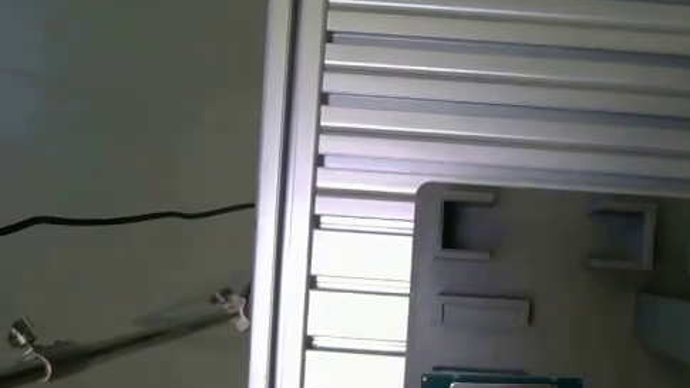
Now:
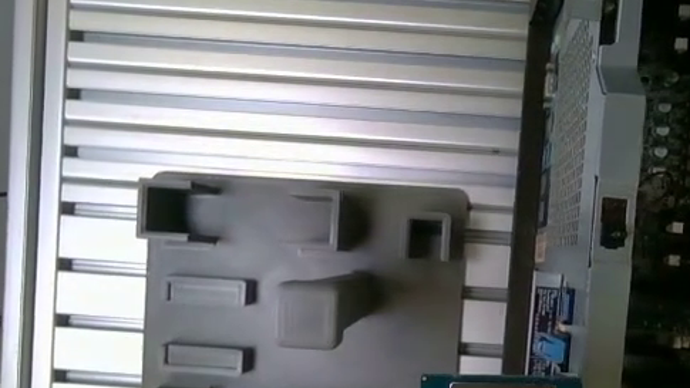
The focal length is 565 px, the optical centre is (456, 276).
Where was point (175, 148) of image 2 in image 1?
[440, 157]
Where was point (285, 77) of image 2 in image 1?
[560, 81]
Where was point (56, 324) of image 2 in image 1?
[305, 346]
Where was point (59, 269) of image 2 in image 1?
[309, 286]
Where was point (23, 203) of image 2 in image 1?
[273, 215]
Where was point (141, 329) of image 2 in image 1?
[400, 351]
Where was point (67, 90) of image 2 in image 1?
[322, 95]
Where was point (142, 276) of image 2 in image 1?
[405, 295]
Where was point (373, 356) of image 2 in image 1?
[654, 380]
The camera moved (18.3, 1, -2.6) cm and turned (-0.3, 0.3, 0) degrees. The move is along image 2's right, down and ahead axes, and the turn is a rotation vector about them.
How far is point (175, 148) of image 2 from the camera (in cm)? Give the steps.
In image 1: (440, 157)
Lens distortion: small
With the camera's turn undone = (440, 157) rotated by (0.3, -0.3, 0) degrees = (437, 154)
Parallax in x = 437 − 175 = 262 px
Pixels from centre = 437 − 456 = -19 px
Depth = (focal length × move right − pixels from centre × move ahead) ÷ parallax = (565 × 18.3 − (-19) × (-2.6)) ÷ 262 = (10339.5 − 49.4) ÷ 262 = 10290.1 ÷ 262 = 39.3 cm
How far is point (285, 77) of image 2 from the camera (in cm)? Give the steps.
In image 1: (560, 81)
Lens distortion: small
With the camera's turn undone = (560, 81) rotated by (0.3, -0.3, 0) degrees = (557, 78)
Parallax in x = 557 − 285 = 272 px
Pixels from centre = 557 − 456 = 101 px
Depth = (focal length × move right − pixels from centre × move ahead) ÷ parallax = (565 × 18.3 − 101 × (-2.6)) ÷ 272 = (10339.5 − (-262.6)) ÷ 272 = 10602.1 ÷ 272 = 39.0 cm
